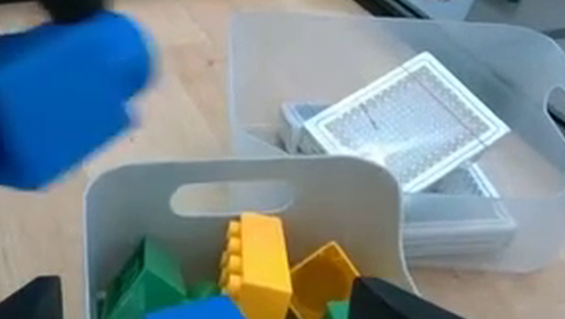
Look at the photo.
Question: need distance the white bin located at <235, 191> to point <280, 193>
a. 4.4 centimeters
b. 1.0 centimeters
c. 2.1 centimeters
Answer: c. 2.1 centimeters

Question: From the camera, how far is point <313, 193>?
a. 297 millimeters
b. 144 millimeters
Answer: a. 297 millimeters

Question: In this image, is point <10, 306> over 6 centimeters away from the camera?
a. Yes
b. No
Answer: a. Yes

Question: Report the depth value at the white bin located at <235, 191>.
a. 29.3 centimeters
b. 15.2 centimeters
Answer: a. 29.3 centimeters

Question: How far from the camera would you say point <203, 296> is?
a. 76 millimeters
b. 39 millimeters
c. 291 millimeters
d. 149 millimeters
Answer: c. 291 millimeters

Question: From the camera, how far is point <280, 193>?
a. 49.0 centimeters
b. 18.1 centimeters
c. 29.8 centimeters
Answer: c. 29.8 centimeters

